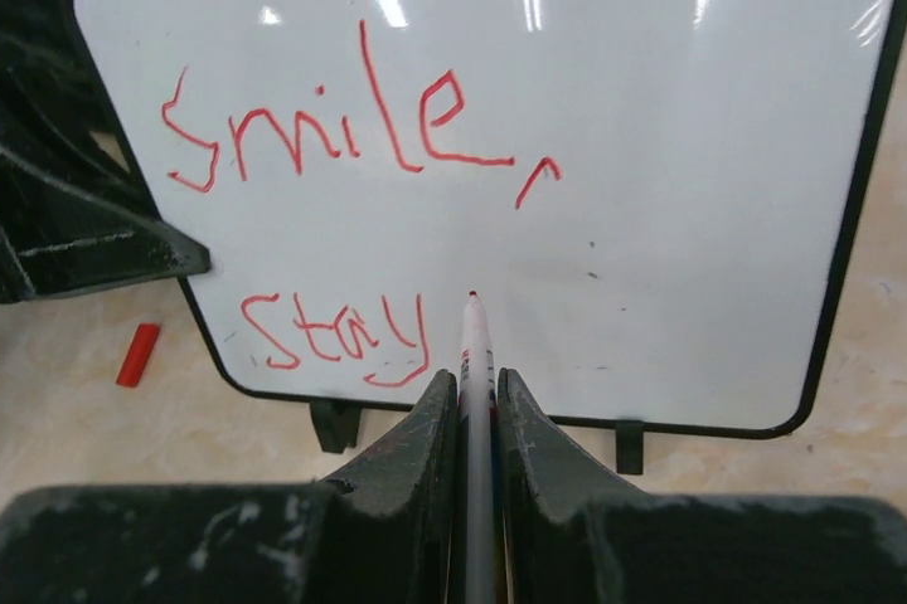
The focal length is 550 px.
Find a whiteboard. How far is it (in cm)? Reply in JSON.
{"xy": [572, 156], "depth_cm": 19.9}
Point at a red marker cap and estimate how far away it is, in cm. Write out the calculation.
Location: (145, 336)
Opposite edges: (125, 386), (151, 323)
Apparent size = √((151 − 125)² + (386 − 323)²) = 68 px
Actual size ≈ 4.2 cm
Distance from the camera = focal length × actual size / apparent size = 550 × 4.2 / 68 = 34.0 cm
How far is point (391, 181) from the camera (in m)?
0.222
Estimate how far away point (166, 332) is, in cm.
35.9
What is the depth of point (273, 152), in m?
0.228
